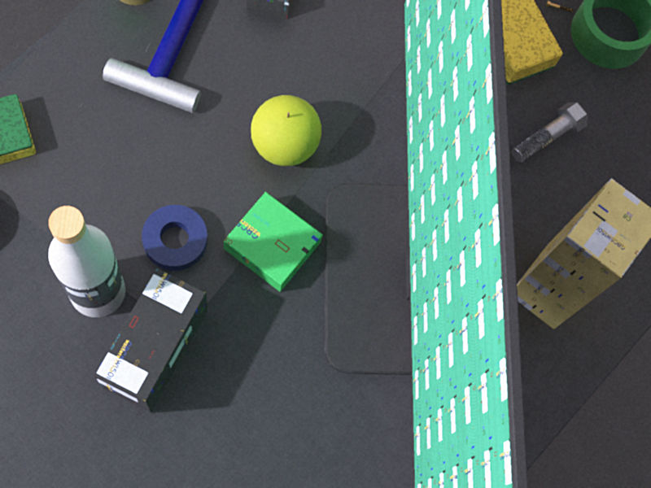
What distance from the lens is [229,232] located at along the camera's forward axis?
1.165m

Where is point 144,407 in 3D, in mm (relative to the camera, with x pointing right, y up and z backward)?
(-188, -169, -1074)

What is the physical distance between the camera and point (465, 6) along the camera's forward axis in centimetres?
84.4

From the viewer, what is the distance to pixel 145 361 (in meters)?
1.036

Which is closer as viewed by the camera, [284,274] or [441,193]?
[441,193]

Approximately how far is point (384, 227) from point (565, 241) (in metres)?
0.252

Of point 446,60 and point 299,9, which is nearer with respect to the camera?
point 446,60

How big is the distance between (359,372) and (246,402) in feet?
0.414

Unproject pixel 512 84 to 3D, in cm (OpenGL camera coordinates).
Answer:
(22.7, 19.4, -125.5)

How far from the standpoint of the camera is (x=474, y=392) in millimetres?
770

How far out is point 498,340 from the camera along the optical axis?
0.703 meters

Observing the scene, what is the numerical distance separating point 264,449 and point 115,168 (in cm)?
35.9

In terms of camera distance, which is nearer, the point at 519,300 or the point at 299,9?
the point at 519,300

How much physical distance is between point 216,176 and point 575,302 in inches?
16.70

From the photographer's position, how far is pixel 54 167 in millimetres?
1171

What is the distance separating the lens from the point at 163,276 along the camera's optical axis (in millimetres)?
1065

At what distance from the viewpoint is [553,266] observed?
3.412 feet
